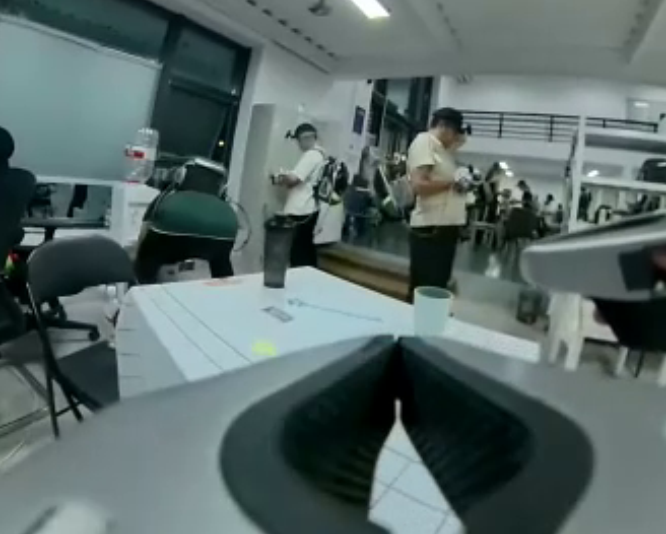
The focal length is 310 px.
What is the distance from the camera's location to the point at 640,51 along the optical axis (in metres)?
1.443

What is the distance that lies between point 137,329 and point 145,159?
2097mm

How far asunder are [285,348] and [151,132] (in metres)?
2.418

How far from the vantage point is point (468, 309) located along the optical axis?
3.093 meters

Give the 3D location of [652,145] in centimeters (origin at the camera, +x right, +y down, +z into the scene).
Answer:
(270.2, -87.2, 160.4)

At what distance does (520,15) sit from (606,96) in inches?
182.89

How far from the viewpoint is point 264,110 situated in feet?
9.810

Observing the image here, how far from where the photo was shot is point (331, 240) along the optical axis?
162.91 inches

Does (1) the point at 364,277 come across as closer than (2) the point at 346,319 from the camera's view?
No

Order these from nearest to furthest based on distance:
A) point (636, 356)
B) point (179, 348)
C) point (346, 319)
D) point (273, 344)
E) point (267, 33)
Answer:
1. point (179, 348)
2. point (273, 344)
3. point (346, 319)
4. point (636, 356)
5. point (267, 33)

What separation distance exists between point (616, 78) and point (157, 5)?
4847 mm

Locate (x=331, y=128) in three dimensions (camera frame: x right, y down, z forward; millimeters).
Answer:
(-53, -1749, 3669)

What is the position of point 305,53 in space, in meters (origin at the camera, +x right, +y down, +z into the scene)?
(-0.451, -2.670, 3.322)

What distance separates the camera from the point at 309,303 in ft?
2.777

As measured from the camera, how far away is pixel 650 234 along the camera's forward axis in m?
0.099

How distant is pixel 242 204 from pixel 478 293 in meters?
2.850

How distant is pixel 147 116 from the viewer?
8.763 feet

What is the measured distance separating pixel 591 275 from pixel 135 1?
3744 millimetres

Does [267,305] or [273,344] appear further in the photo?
[267,305]

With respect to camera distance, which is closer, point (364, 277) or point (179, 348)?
point (179, 348)

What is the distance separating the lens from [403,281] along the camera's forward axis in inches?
129.27

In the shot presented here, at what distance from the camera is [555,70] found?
2.231m

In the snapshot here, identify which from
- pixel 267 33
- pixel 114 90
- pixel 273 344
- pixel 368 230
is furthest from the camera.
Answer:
pixel 368 230
